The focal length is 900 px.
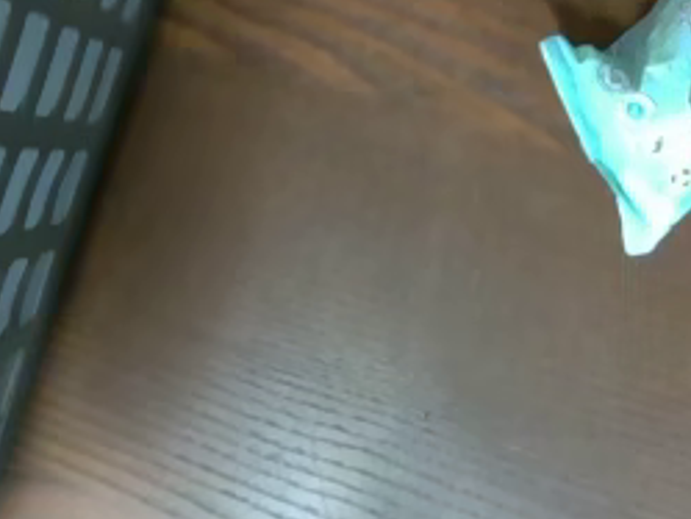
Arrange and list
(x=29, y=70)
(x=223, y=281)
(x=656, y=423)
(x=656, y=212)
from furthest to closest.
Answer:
1. (x=223, y=281)
2. (x=656, y=423)
3. (x=656, y=212)
4. (x=29, y=70)

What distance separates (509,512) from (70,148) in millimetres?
207

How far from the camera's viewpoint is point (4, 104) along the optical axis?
241mm

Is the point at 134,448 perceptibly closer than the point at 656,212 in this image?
No

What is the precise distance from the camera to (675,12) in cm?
29.1

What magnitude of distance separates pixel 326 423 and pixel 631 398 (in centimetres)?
11.7

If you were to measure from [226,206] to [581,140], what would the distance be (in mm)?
138

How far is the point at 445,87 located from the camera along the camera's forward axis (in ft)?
1.113

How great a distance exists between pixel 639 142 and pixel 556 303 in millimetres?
73

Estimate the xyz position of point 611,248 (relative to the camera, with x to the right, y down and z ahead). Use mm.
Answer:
(101, -4, 333)

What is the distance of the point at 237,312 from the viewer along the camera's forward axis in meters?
0.357

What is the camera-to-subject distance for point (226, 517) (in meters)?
0.363

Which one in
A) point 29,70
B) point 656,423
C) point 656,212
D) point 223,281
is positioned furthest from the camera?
point 223,281

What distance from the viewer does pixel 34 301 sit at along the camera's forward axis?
32.7cm

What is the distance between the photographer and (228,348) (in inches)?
14.13

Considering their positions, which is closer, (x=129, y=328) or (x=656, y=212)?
(x=656, y=212)

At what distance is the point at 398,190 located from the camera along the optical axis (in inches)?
13.56

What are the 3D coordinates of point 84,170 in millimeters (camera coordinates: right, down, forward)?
(-90, -31, 322)

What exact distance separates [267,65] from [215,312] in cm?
9.8

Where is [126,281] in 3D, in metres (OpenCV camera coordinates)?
(-0.085, 0.009, 0.364)

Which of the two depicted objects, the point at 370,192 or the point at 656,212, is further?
the point at 370,192

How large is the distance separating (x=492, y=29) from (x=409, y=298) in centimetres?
10.7

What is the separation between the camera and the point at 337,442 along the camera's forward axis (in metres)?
0.354
